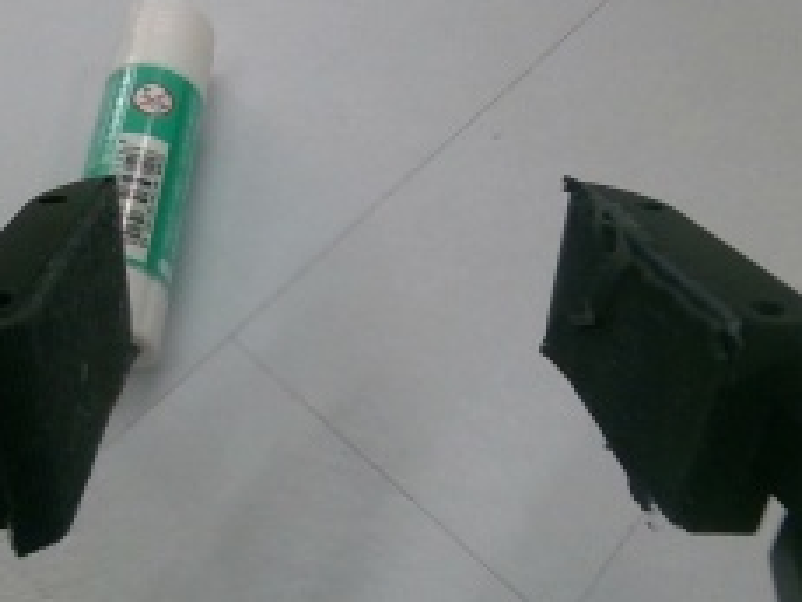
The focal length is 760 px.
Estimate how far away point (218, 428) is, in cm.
16.6
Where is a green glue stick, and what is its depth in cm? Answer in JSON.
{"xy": [148, 152], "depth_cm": 17.2}
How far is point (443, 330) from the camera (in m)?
0.18
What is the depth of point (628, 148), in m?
0.21
